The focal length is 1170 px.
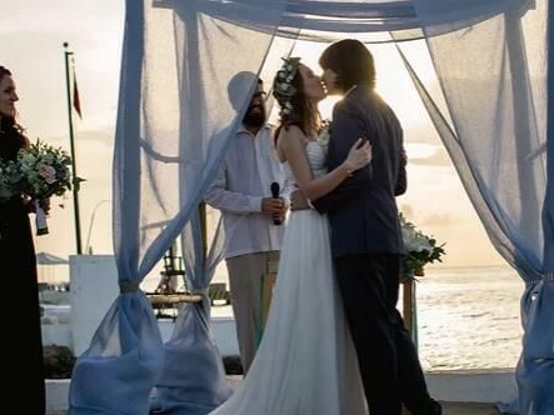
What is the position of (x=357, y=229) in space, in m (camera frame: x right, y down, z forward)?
(0.40, 0.11, 5.79)

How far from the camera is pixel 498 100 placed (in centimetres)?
623

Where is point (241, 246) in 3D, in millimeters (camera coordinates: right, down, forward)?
(-211, 238, 7074)

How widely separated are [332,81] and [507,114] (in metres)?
0.99

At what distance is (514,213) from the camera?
6184 mm

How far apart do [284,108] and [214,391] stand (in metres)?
2.23

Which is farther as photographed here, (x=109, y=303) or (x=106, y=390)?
(x=109, y=303)

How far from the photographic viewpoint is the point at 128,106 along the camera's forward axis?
627cm

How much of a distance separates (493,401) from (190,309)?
2.15 metres

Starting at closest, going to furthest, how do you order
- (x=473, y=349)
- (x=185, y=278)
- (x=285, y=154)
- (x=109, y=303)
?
1. (x=285, y=154)
2. (x=185, y=278)
3. (x=109, y=303)
4. (x=473, y=349)

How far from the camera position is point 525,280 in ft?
20.3

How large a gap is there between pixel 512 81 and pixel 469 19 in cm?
41

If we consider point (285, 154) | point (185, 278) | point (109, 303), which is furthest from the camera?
point (109, 303)

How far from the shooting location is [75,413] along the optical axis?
20.1 ft

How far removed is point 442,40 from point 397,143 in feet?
2.11

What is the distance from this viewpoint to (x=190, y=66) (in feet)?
20.9

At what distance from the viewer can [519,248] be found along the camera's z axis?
611cm

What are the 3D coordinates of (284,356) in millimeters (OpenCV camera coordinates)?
(39, 757, 5937)

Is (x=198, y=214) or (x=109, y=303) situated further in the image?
(x=109, y=303)

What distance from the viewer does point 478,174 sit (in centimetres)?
618

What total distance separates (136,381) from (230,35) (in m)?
1.92

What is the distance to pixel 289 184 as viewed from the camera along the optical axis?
7191mm

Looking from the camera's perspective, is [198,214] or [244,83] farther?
[198,214]
